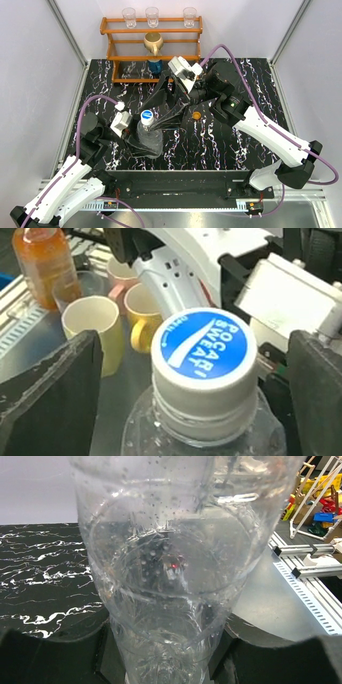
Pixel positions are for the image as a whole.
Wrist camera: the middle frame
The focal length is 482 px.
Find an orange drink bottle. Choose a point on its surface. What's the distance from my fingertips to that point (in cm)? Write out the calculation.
Where the fingertips would meet: pixel (190, 337), depth ≈ 14.9 cm
Orange drink bottle: pixel (43, 259), depth ≈ 80.5 cm
Forward = object depth - fingertip depth = 80.5 - 14.9 = 65.6 cm
Right of the fingertips ≈ -25.4 cm
Down from the fingertips ≈ -4.6 cm
Distance = √(forward² + right² + down²) = √(65.6² + (-25.4)² + (-4.6)²) = 70.5 cm
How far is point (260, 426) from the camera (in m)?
0.15
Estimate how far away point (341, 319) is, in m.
0.18
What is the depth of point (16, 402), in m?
0.09
